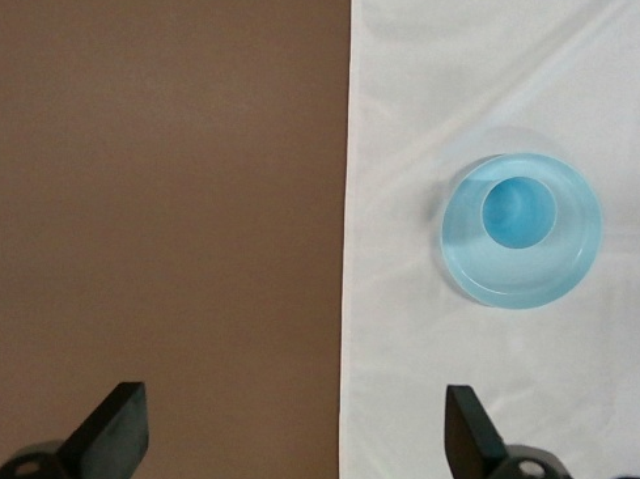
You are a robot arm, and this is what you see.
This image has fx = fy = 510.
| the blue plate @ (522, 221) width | 18.7 cm |
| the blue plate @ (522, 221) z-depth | 57.8 cm |
